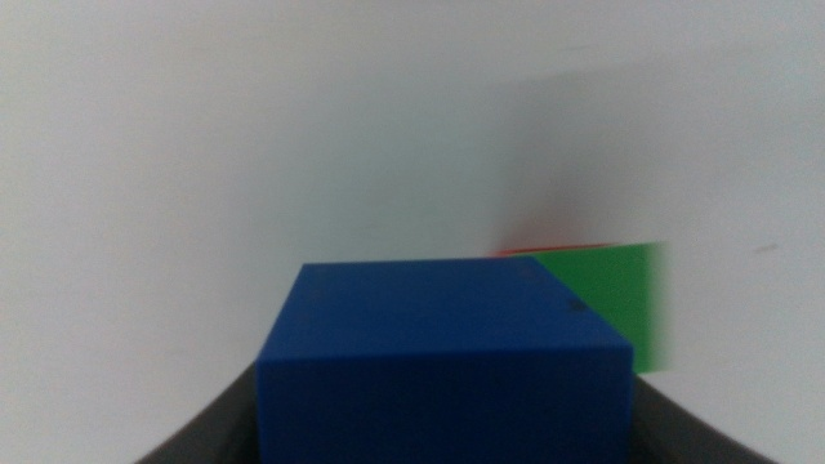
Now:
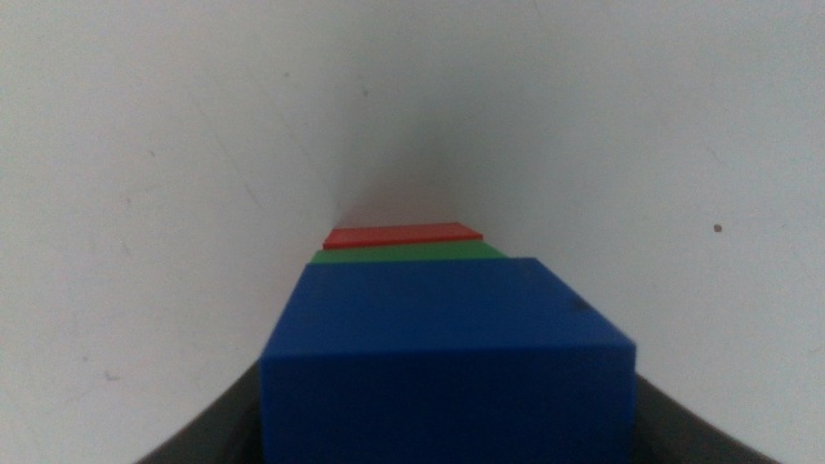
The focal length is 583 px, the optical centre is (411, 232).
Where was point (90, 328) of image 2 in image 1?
hidden
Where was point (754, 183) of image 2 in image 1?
[794, 215]
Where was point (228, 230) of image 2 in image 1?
[425, 251]
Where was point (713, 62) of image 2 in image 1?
[755, 132]
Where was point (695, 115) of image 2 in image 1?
[746, 168]
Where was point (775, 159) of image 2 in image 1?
[807, 198]
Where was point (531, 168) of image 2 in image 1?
[632, 206]
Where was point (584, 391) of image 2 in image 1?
on the gripper
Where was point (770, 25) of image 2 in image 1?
[793, 106]
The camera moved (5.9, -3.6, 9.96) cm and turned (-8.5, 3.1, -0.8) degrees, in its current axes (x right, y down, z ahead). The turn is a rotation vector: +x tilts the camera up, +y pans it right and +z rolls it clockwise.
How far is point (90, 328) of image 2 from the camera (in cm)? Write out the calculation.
Match in image 1: hidden, so can't triangulate
Depth by eye ~ 22.1 cm
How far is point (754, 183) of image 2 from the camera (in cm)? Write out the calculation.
Match in image 1: (794, 215)
Lens distortion: small
Corrected for the turn = (794, 215) rotated by (8.5, -3.1, 0.8) degrees = (756, 135)
Shift in y = 135 - 183 = -48 px
Pixels from centre = 135 - 232 = -97 px
Depth = (focal length * move down - pixels from centre * move ahead) / shift = (583 * (-3.6) - (-97) * 9.96) / (-48) = (-2098.8 - (-966.12)) / (-48) = -1132.68 / (-48) = 23.6 cm
